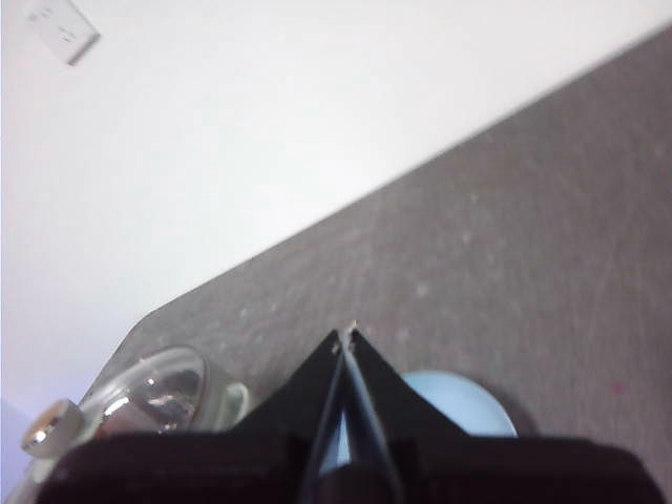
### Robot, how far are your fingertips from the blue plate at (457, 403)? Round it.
29 centimeters.

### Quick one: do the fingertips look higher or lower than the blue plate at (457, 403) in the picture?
Higher.

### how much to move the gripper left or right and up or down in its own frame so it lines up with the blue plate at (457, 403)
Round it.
Right by 9 centimeters, down by 18 centimeters.

